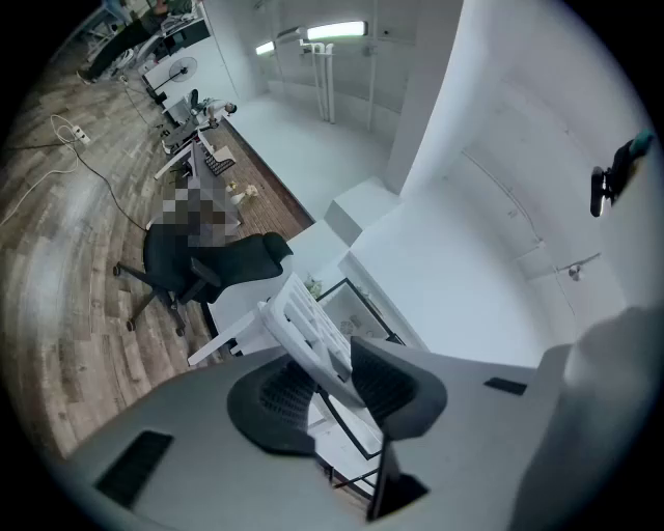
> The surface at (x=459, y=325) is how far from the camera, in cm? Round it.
103 centimeters
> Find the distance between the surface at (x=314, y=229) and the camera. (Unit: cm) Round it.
137 centimeters
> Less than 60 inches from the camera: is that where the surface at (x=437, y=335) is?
yes
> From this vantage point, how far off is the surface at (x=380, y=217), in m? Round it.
1.20 meters
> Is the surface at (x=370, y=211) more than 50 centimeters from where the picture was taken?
yes
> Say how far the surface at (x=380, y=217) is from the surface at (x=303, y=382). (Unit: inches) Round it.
50 inches
